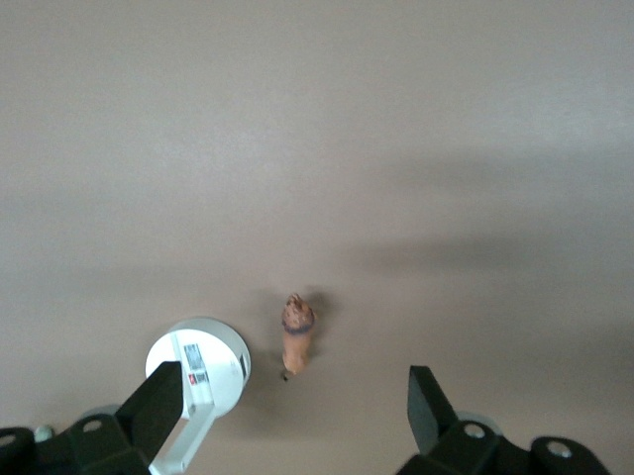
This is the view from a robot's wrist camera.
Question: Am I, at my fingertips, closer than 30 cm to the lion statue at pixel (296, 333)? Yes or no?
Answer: yes

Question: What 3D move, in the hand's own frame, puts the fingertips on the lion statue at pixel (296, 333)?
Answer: left: 1.4 cm; down: 5.1 cm; forward: 22.1 cm

